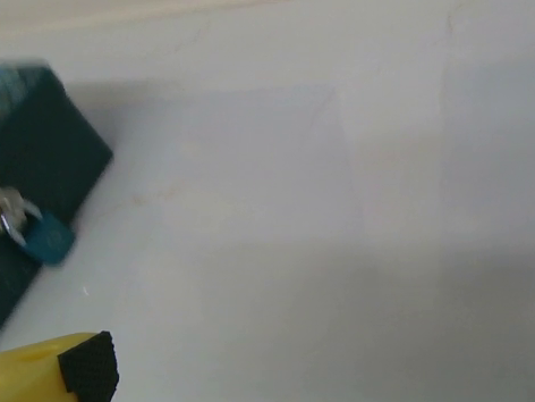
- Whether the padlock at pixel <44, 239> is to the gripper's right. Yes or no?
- No.
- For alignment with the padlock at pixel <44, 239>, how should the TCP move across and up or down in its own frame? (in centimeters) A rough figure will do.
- Shift 16 centimeters to the left and 6 centimeters down.
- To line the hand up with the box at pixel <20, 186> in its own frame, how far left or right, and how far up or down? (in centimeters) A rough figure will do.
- Aligning the claw with the box at pixel <20, 186> in the tool frame takes 17 centimeters to the left and 3 centimeters down.
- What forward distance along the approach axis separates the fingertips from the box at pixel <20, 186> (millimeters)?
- The box at pixel <20, 186> is 152 millimeters ahead.
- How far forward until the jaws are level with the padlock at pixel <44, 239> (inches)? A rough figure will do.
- I'd say 6 inches.
